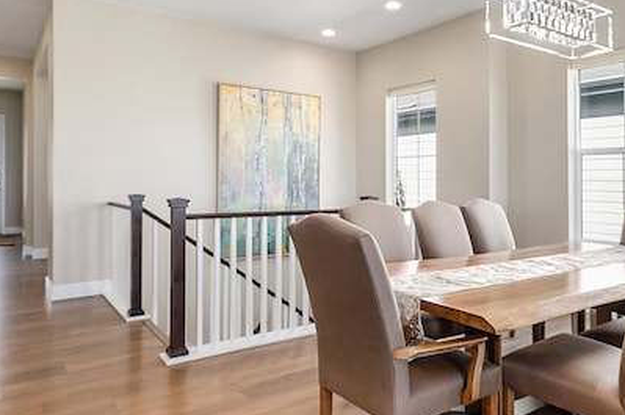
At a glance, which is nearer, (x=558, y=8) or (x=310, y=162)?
(x=558, y=8)

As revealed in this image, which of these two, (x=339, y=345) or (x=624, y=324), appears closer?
(x=339, y=345)

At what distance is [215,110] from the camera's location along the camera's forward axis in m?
5.29

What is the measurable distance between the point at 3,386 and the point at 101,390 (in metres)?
0.56

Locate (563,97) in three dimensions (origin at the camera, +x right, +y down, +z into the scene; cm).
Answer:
(224, -98, 412)

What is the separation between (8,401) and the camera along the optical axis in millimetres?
2654

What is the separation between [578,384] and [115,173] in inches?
169

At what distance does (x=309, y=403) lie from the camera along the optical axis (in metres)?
2.60

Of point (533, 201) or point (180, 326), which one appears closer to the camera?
point (180, 326)

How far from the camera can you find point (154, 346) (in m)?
3.43

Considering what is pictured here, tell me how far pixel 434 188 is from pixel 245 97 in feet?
7.69

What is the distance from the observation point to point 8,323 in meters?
3.96

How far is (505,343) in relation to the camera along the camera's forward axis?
135 inches

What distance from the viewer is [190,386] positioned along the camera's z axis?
9.24 ft

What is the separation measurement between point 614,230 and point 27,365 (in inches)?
175

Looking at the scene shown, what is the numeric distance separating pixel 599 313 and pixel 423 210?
4.13 feet

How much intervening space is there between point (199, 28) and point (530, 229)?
396 centimetres

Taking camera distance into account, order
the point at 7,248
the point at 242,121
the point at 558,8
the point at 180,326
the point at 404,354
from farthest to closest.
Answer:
the point at 7,248, the point at 242,121, the point at 180,326, the point at 558,8, the point at 404,354

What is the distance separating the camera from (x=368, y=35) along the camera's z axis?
18.0 ft

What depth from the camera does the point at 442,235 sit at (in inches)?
119

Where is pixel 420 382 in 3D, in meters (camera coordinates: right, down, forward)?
(0.38, 0.61, 1.70)

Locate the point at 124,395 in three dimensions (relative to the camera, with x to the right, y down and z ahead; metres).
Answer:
(-0.99, 0.99, 2.71)

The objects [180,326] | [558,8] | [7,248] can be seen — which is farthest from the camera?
[7,248]
